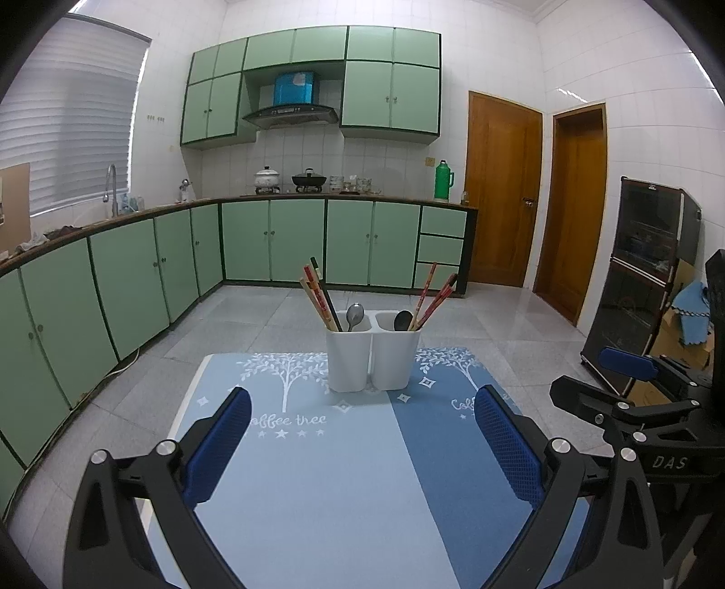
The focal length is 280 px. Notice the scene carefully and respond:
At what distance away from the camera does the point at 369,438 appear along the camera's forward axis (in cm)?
36.7

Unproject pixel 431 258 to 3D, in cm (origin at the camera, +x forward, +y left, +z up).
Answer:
(214.9, -55.2, 39.2)

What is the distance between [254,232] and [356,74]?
155.9 cm

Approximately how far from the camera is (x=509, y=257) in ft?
8.638

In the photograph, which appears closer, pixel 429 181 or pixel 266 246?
pixel 266 246

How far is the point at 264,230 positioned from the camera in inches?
82.51

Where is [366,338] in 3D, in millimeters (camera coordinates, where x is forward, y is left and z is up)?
(410, -7, -45)

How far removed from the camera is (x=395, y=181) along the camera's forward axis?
239.0 centimetres

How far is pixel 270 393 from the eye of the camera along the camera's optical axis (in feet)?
1.429

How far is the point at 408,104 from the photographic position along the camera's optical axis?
1.714m

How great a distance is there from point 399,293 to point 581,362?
1.533 m

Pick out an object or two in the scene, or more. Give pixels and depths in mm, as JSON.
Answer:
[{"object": "blue tablecloth", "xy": [345, 476], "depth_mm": 305}, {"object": "spoon", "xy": [355, 315], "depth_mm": 464}, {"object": "white two-compartment holder", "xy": [373, 358], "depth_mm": 443}]

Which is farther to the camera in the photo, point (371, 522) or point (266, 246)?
point (266, 246)

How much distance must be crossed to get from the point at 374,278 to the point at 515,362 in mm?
1270

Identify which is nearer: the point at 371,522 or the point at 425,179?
the point at 371,522

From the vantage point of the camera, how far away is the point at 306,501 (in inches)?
10.46

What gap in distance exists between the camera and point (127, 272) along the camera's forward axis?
107.1 centimetres

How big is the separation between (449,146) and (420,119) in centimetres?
58.7
